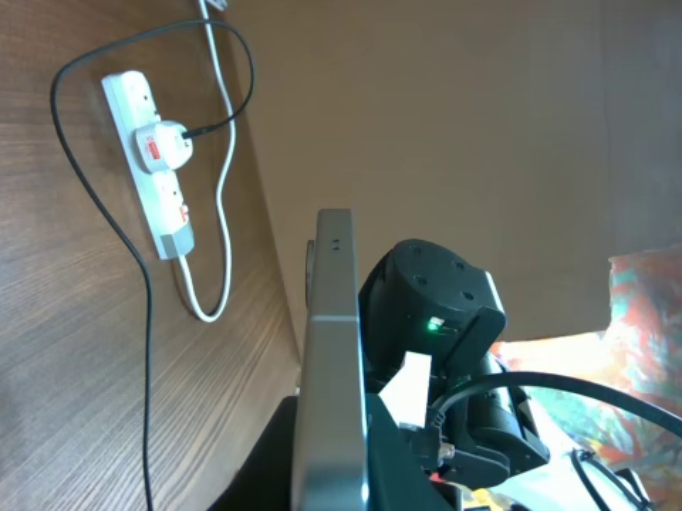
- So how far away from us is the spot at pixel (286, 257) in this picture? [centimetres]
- It's roughly 95.9 centimetres from the lens.
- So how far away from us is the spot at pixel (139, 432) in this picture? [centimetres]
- It's roughly 44.5 centimetres from the lens.
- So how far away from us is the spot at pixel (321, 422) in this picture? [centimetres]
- It's roughly 6.5 centimetres from the lens.
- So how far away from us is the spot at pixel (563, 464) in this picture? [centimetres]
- It's roughly 30.4 centimetres from the lens.
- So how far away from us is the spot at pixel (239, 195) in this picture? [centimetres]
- It's roughly 78.7 centimetres from the lens.
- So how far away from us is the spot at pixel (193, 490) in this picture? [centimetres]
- It's roughly 52.8 centimetres from the lens.
